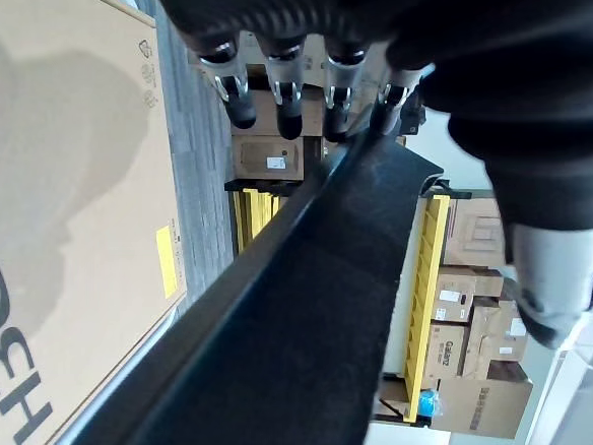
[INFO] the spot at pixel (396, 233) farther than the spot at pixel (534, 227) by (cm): 3.6
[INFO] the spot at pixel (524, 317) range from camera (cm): 9.1
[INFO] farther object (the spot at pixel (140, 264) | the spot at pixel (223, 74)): spot at pixel (140, 264)
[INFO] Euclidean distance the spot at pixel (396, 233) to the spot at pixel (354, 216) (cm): 1.4
